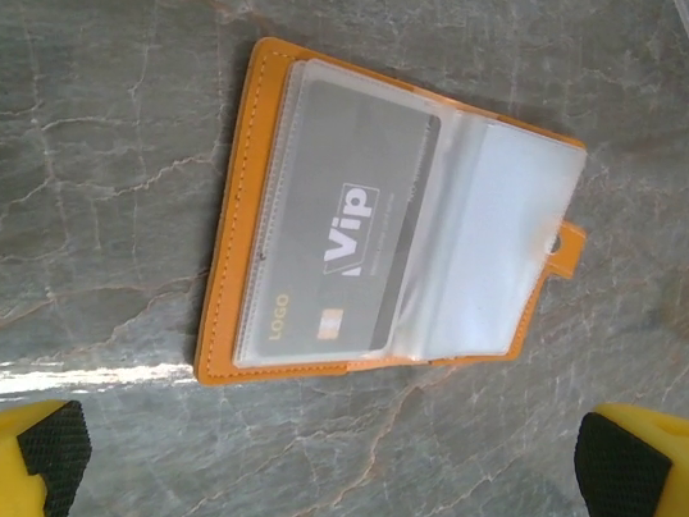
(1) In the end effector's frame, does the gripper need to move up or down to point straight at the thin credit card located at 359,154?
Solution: Up.
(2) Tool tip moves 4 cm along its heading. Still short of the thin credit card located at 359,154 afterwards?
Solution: Yep.
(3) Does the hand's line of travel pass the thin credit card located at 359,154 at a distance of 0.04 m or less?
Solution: Yep.
